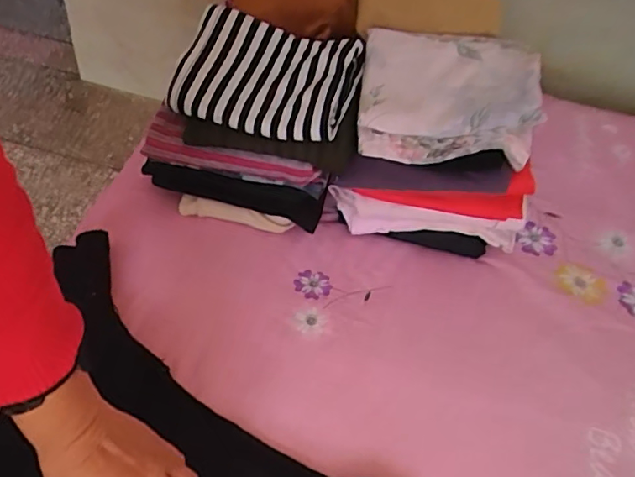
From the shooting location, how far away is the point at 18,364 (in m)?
0.339

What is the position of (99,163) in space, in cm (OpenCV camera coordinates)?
(-56.7, -19.5, 143.2)

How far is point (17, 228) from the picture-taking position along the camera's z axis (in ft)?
1.067

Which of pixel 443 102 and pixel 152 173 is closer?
pixel 443 102

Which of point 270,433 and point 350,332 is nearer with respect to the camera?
point 270,433

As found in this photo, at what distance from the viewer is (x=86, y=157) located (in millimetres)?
1436

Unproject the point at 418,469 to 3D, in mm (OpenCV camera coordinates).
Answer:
(102, 232, 555)

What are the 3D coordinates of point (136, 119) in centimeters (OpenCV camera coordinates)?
(-52.9, -34.7, 160.9)

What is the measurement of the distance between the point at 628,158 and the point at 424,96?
433 millimetres

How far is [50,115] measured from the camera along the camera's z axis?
1.504m

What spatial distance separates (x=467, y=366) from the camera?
0.631m

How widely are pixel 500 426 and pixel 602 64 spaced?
85.9 cm

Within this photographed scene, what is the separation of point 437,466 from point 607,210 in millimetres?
466

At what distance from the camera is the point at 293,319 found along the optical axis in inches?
25.47

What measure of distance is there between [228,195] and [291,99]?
14.4 cm

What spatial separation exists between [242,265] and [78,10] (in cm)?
117.3

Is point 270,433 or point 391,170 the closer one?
point 270,433

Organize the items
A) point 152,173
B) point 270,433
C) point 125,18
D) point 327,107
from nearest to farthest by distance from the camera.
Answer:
point 270,433 → point 327,107 → point 152,173 → point 125,18

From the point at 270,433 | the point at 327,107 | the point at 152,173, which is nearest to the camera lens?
the point at 270,433

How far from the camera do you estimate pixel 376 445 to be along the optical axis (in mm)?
566

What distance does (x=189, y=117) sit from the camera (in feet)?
2.130

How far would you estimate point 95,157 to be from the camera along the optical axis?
56.97 inches

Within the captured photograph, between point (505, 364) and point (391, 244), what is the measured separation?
20.9 cm
